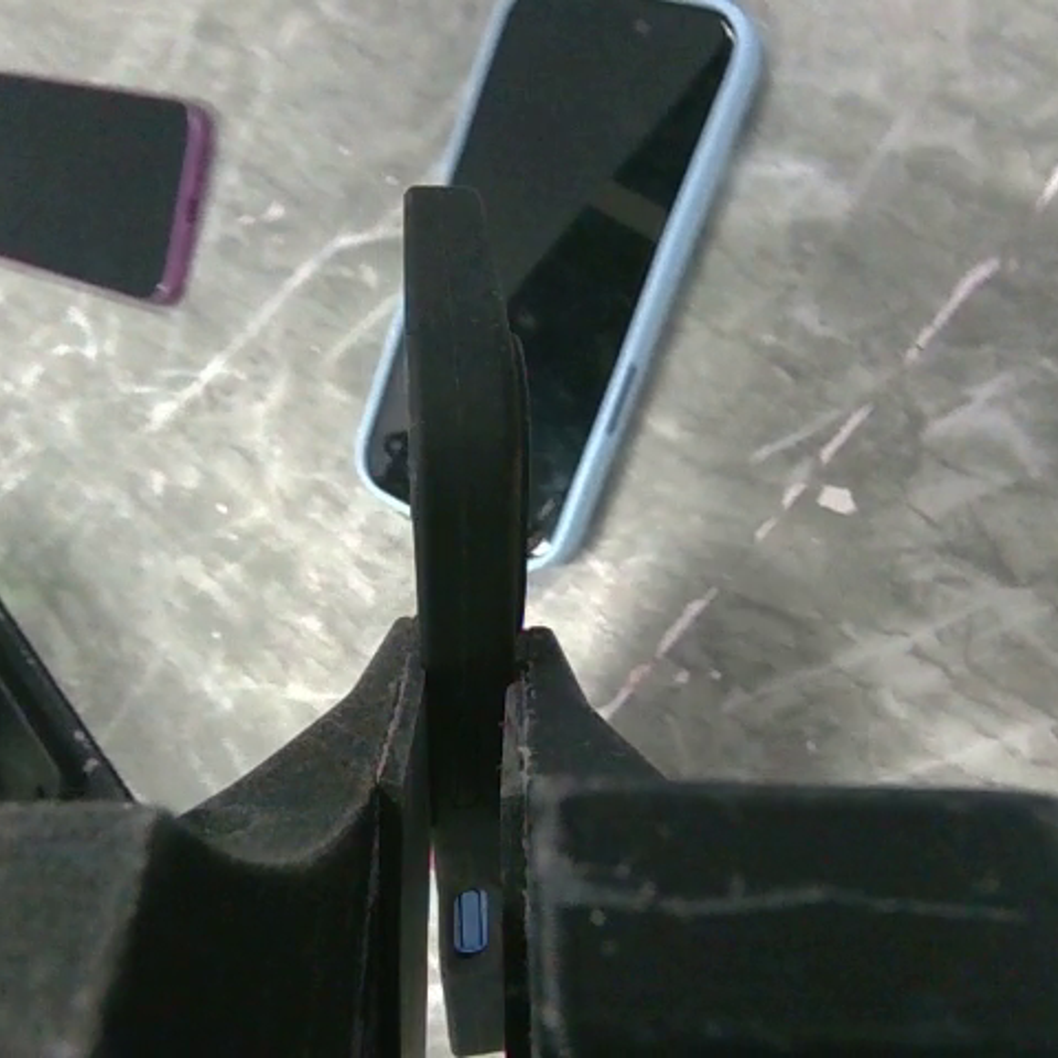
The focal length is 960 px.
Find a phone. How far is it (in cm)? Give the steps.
Location: (76, 155)
Edge pixels: (56, 275), (91, 86)
Size in pixels = √((91 - 56)² + (275 - 86)²) = 192 px
Real size ≈ 7.1 cm
Distance from the camera = focal length · real size / size in pixels = 960 · 7.1 / 192 = 35.5 cm
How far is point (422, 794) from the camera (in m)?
0.108
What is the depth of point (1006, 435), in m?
0.209
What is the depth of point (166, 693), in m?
0.352
